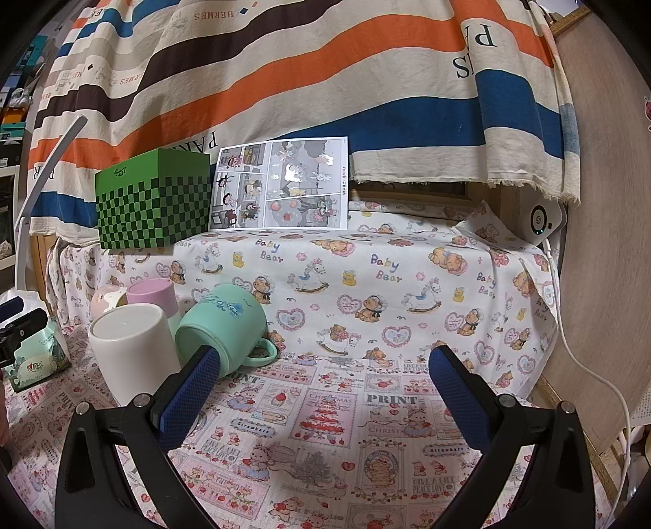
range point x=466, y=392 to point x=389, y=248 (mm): 204
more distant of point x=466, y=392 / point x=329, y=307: point x=329, y=307
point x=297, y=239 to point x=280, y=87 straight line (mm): 274
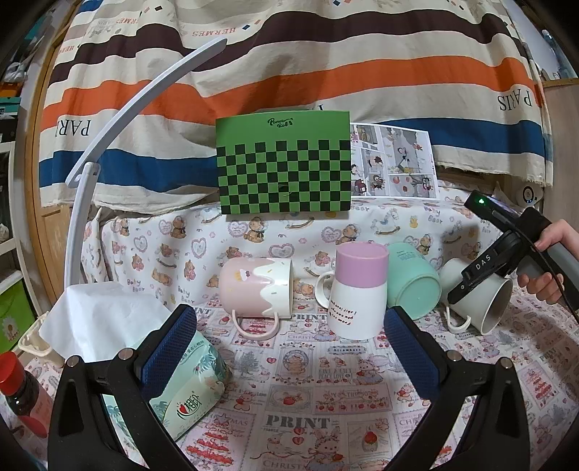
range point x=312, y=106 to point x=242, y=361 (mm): 432
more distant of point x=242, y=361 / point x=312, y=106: point x=312, y=106
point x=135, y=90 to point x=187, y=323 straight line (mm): 393
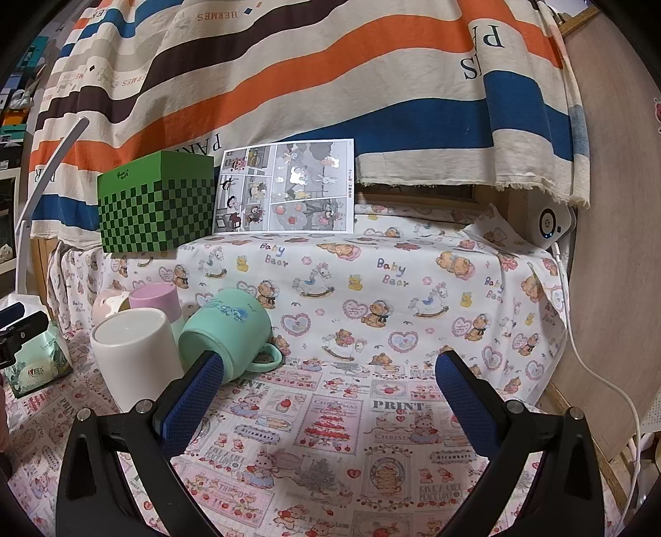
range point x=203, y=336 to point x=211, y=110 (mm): 387
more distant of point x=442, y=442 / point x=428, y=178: point x=428, y=178
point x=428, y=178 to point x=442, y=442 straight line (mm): 287
